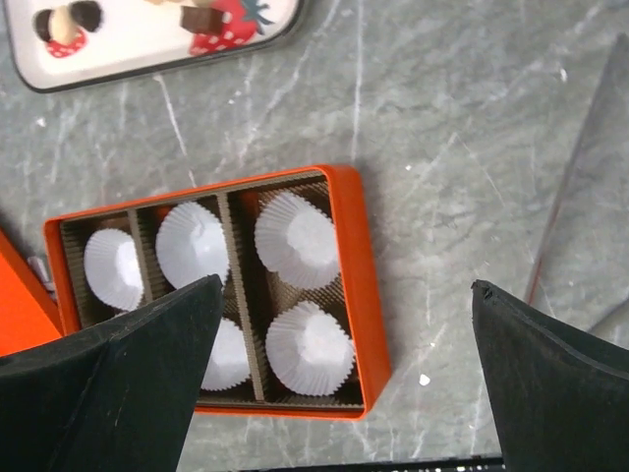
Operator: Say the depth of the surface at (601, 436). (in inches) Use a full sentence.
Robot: From the lens, the surface at (601, 436) is about 2.5 inches away.
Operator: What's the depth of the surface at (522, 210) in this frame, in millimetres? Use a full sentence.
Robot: The camera is separated from the surface at (522, 210) by 309 millimetres.
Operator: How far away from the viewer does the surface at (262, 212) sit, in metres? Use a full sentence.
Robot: The distance between the lens and the surface at (262, 212) is 0.375 metres.
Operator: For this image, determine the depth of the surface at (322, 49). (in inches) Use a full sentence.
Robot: From the viewpoint of this photo, the surface at (322, 49) is 14.2 inches away.
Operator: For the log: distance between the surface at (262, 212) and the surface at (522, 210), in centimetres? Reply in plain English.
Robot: Straight-line distance, the surface at (262, 212) to the surface at (522, 210): 21.2 centimetres.
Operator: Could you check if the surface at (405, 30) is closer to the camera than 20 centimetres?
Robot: No.
